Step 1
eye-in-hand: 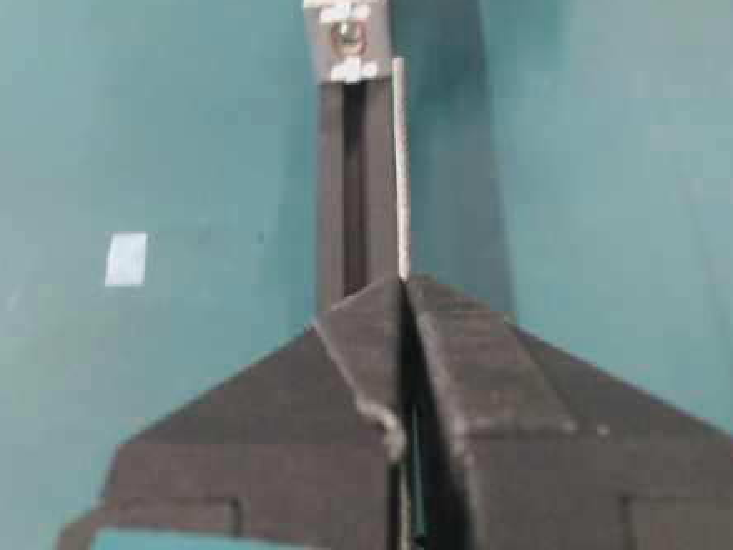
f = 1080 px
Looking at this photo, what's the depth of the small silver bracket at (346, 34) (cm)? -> 27.1
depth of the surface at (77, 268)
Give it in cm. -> 30.3
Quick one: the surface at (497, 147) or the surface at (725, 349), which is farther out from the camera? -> surface at (497, 147)
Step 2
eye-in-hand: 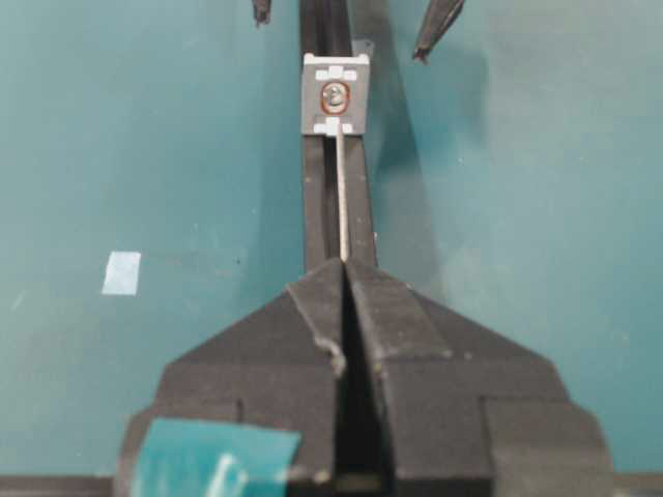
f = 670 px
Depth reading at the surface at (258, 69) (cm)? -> 29.4
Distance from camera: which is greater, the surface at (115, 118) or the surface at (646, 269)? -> surface at (115, 118)
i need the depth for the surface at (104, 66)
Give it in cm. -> 29.1
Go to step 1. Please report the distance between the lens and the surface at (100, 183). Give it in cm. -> 32.1
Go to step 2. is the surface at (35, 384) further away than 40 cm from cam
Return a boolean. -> False
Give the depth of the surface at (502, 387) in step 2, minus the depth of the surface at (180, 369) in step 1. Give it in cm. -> -20.0
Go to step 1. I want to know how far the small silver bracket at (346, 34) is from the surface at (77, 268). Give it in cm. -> 10.1
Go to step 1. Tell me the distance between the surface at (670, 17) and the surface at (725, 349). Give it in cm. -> 12.2
